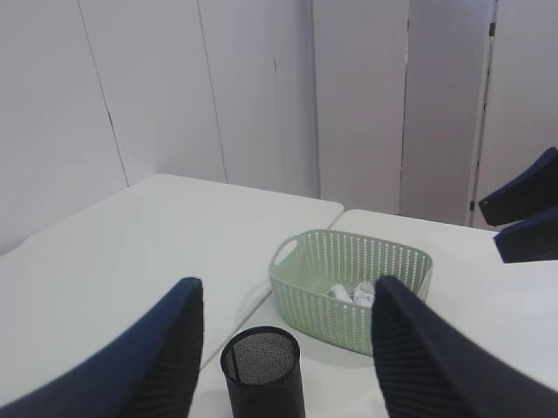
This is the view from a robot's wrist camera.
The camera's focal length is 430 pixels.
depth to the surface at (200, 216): 0.98 metres
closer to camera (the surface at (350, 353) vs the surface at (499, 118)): The surface at (350, 353)
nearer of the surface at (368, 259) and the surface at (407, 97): The surface at (368, 259)
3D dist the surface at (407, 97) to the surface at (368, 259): 1.30 metres
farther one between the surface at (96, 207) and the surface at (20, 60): The surface at (96, 207)
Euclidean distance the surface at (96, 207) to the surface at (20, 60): 0.37 metres
